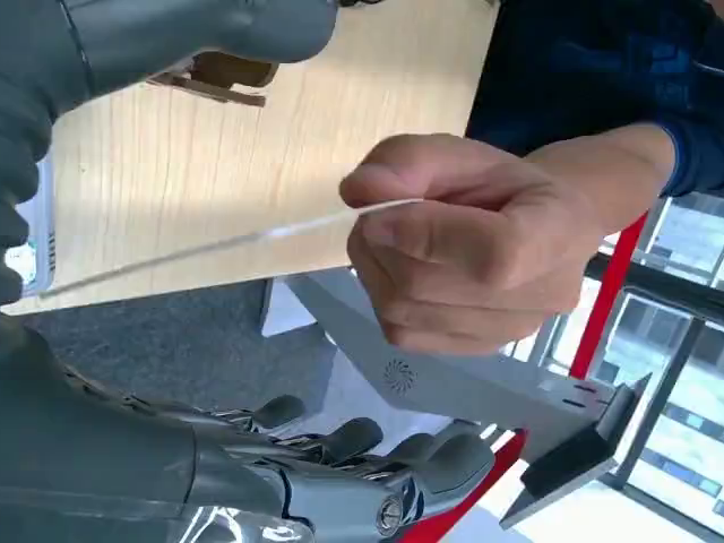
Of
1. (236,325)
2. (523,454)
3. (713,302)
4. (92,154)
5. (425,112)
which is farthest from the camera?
(713,302)

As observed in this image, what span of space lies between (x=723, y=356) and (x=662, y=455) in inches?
27.67

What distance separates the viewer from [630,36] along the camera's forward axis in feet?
1.682

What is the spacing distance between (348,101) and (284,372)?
1517mm

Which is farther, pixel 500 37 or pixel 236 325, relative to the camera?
pixel 236 325

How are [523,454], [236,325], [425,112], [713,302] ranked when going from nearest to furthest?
[425,112]
[523,454]
[236,325]
[713,302]

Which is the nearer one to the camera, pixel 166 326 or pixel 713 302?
pixel 166 326

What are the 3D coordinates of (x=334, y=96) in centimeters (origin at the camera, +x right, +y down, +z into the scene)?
(-2.4, -14.8, 41.4)

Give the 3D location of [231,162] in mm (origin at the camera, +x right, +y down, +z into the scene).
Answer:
(-96, -80, 359)

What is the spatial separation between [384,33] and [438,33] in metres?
0.085

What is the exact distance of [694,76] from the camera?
1.615 ft

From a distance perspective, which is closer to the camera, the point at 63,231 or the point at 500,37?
the point at 63,231

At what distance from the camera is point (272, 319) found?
1559 millimetres

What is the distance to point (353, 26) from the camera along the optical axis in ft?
1.311

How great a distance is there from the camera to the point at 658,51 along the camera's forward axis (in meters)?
0.500

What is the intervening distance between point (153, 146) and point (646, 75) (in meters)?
0.490

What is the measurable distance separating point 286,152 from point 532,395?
0.906 m

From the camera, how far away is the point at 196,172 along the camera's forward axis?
0.340 meters

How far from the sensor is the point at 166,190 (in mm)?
328

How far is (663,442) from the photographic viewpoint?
2.991 meters

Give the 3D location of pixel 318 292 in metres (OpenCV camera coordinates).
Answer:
(-0.128, 0.062, 1.433)

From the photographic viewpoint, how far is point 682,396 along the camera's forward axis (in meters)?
2.933

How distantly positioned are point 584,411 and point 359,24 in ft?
3.037
